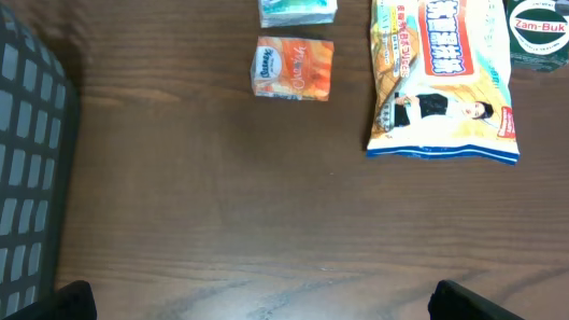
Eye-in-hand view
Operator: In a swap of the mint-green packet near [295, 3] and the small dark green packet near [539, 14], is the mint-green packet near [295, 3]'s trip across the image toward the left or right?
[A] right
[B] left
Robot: [A] right
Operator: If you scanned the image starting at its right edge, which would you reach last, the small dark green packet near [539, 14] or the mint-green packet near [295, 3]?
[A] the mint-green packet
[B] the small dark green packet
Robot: [A] the mint-green packet
